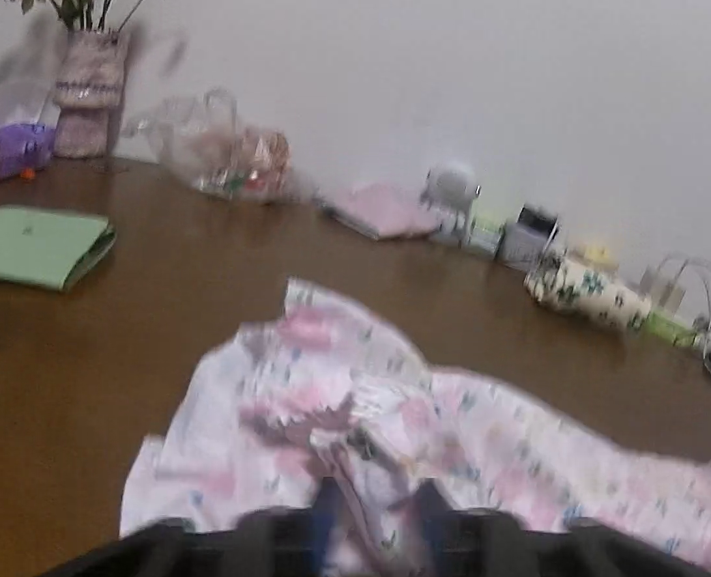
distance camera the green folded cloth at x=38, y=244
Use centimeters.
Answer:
About 33.8 cm.
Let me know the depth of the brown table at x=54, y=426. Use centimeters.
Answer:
The camera is 20.0 cm from the brown table at x=54, y=426.
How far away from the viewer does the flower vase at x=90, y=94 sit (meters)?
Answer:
Roughly 0.715 m.
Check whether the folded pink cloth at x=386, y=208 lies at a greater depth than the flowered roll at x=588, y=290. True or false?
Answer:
true
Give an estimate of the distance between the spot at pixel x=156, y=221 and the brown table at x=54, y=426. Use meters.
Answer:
It's about 0.350 m.
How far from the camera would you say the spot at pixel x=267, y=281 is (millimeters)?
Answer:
Somewhere near 422 mm.
